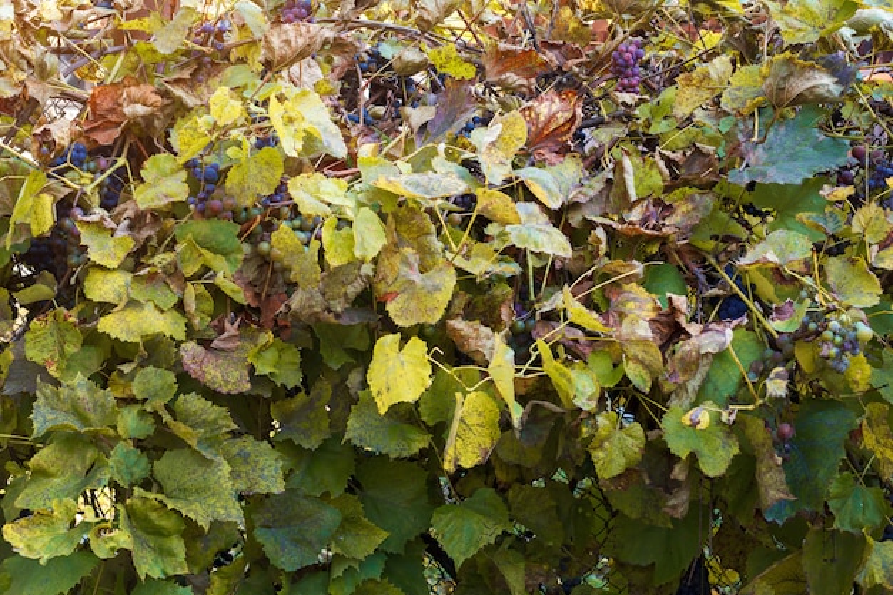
the brown dried leaf @ x=552, y=123 camera distance ... 1.84 metres.
measured depth of the blue ripe grape @ x=626, y=66 ... 2.02 metres.
the sunlit leaf @ x=471, y=524 ↔ the green leaf @ x=815, y=454 distance ... 0.41 metres.
the sunlit leaf @ x=471, y=524 camera distance ... 1.82 metres.
the vine stem @ x=743, y=297 range from camera ... 1.75 metres.
distance camera to the grape cluster @ x=59, y=244 ... 1.82 metres.
the green leaf @ x=815, y=454 z distance from camera ... 1.73 metres.
